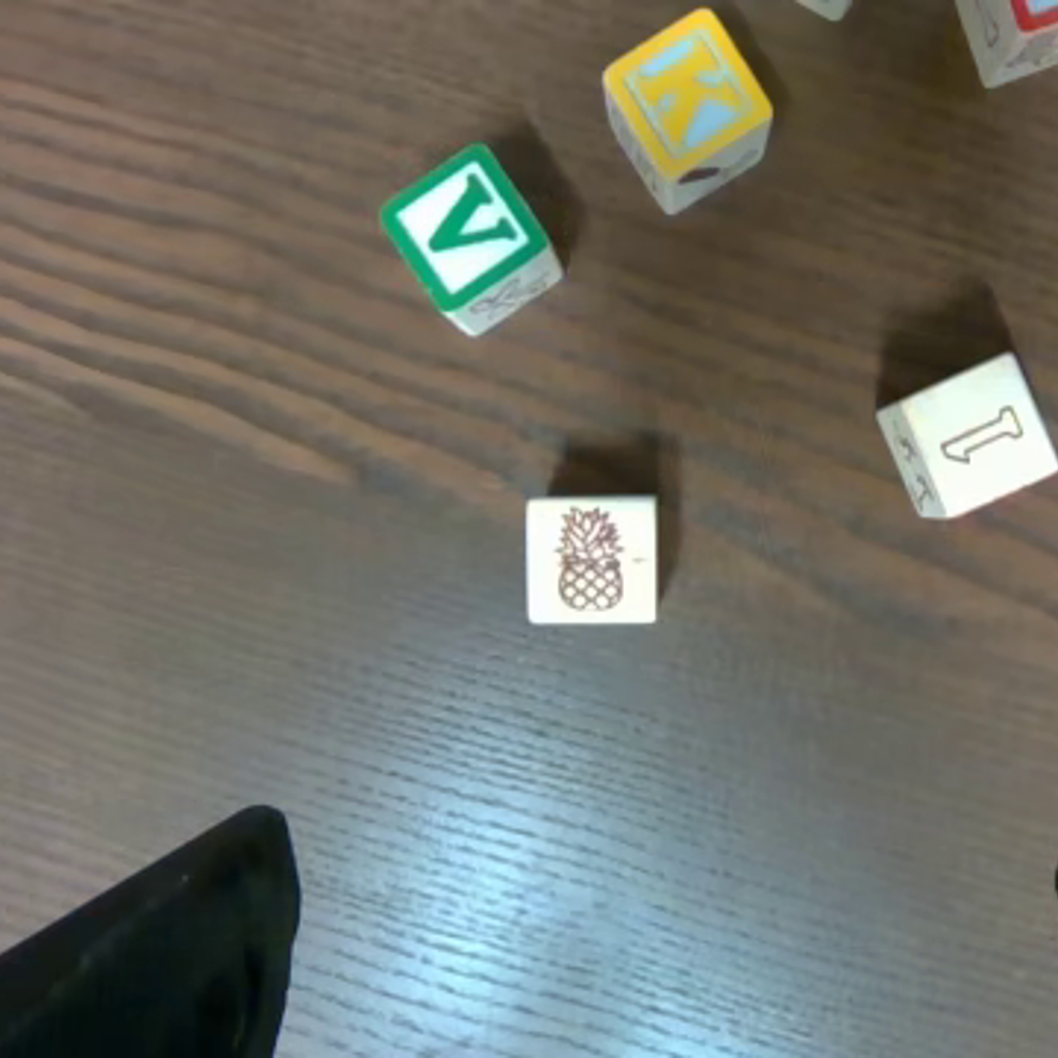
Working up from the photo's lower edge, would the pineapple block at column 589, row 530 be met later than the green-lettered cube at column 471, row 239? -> no
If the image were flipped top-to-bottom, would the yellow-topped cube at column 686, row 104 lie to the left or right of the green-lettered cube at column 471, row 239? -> right
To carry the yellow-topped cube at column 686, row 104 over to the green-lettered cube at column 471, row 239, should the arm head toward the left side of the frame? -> yes
